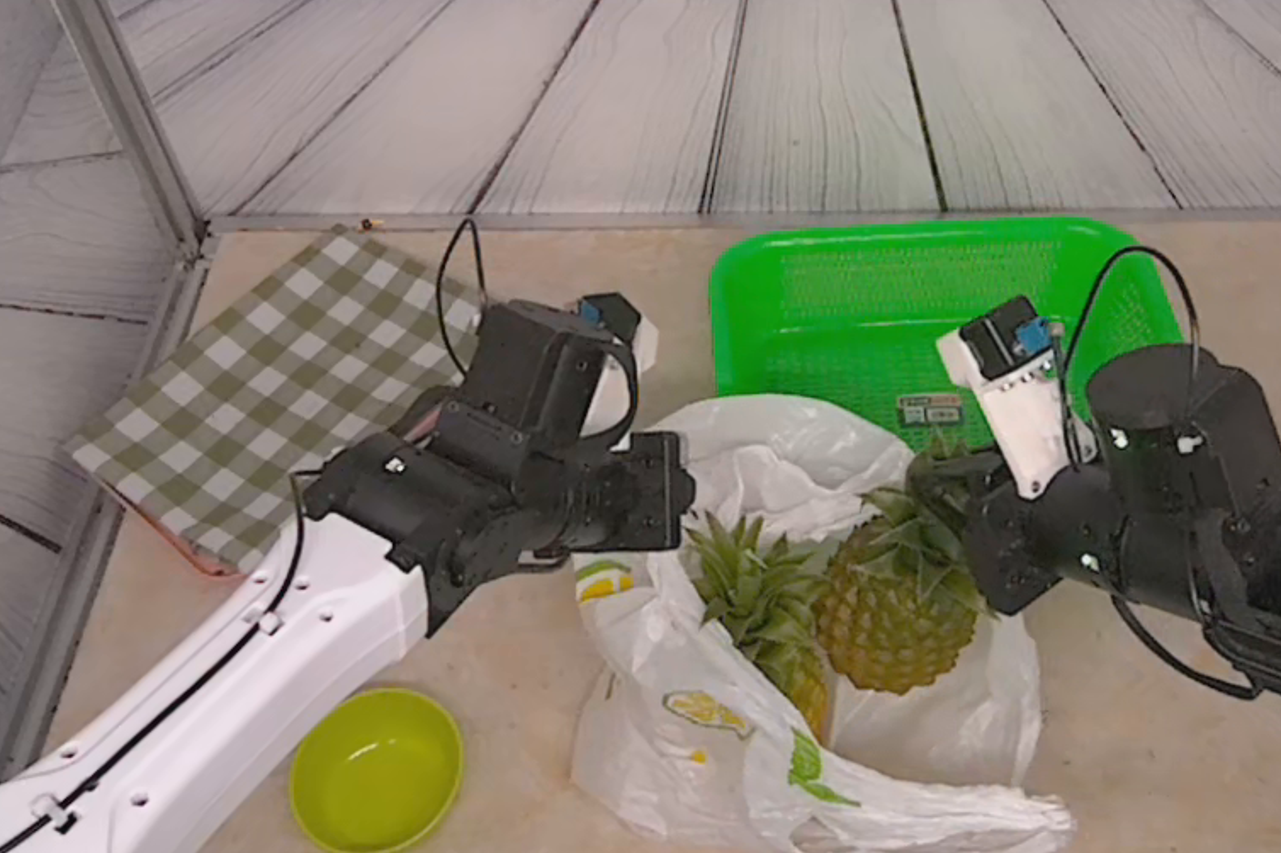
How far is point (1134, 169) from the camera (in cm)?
124.4
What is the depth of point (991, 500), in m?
0.615
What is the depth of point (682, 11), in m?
1.102
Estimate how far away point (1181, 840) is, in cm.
86.3
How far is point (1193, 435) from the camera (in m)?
0.517
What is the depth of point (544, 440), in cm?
63.0
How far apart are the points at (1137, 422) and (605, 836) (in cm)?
52.0
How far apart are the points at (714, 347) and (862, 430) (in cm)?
18.5
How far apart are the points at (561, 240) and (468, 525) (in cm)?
69.4
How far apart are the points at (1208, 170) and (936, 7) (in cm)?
34.2
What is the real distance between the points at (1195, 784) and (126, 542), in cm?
82.4
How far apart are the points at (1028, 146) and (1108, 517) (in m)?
0.683
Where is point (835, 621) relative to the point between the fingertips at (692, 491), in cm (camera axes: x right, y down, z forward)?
8.8, 7.6, -2.1
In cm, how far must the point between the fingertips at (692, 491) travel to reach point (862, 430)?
13.6
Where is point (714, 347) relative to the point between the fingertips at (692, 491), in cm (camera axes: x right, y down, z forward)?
1.2, -8.5, 21.1
